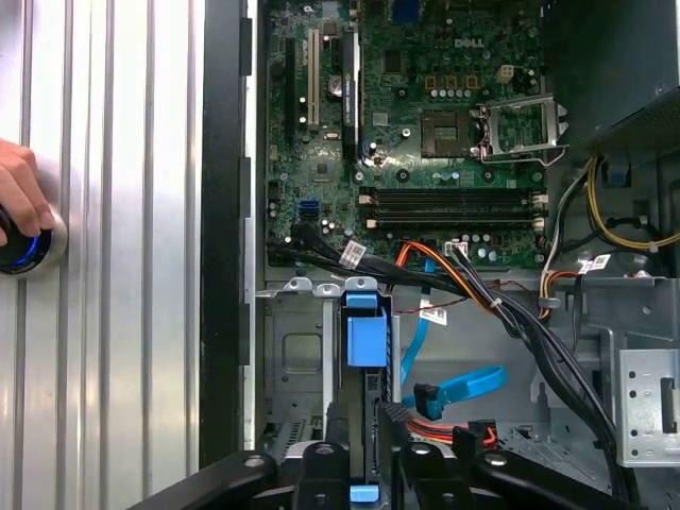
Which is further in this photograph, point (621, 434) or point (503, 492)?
point (621, 434)

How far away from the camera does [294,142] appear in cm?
37.3

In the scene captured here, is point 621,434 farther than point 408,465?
Yes

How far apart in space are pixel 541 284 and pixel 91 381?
41.0cm

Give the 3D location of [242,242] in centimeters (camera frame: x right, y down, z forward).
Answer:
(-4.8, -0.9, 21.6)

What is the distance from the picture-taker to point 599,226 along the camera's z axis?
13.21 inches

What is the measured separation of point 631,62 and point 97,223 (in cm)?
44.3

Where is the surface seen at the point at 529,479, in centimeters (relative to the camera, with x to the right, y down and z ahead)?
(4.6, 5.3, 10.0)

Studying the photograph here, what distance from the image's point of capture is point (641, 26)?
0.849 ft

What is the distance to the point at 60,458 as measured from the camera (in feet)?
1.260

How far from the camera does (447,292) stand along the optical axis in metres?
0.334

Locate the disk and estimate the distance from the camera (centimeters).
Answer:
(366,350), 22.6 centimeters

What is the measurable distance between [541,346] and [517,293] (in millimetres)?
98

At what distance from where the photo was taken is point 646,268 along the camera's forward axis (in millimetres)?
358

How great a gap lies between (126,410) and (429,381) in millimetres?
278

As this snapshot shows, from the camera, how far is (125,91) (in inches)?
15.73

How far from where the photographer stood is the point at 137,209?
1.291 feet

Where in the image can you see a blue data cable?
(456, 384)
